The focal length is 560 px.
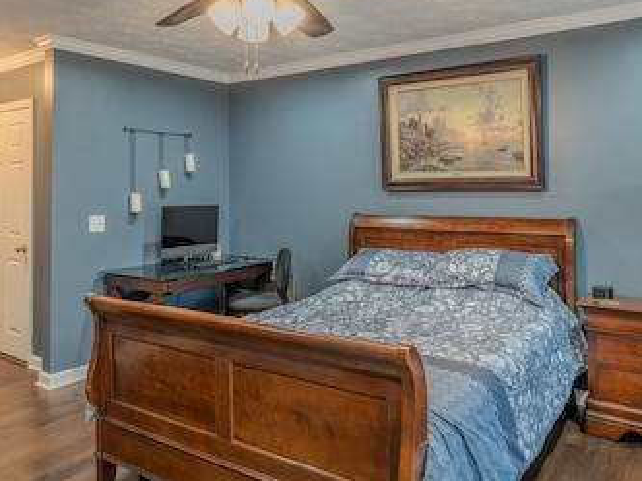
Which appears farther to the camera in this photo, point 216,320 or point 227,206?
point 227,206

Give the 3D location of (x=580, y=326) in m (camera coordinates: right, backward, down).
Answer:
(1.60, -3.59, 0.52)

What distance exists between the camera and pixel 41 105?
4.08m

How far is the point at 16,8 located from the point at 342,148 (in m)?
2.55

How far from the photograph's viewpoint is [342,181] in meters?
4.68

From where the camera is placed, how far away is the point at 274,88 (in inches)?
197

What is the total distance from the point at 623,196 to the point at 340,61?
2.33 m

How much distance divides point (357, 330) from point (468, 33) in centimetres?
227

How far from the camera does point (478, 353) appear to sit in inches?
101

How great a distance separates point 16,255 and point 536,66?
4157 millimetres

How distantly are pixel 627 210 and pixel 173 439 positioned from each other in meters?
2.91

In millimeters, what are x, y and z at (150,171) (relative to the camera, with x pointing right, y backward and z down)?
(-1448, -4697, -595)

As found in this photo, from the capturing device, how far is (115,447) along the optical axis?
8.73 feet

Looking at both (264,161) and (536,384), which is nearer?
(536,384)

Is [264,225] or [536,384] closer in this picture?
[536,384]

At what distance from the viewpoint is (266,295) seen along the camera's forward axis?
15.0 ft

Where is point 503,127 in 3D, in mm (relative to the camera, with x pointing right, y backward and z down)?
(1254, -3849, -793)

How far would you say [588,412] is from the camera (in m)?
3.32

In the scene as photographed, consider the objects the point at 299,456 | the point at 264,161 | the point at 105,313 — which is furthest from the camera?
the point at 264,161

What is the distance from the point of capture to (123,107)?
441 centimetres

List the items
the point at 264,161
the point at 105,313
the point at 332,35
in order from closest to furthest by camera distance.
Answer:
1. the point at 105,313
2. the point at 332,35
3. the point at 264,161

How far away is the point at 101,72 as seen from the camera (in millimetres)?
4230

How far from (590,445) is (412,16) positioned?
2695 mm
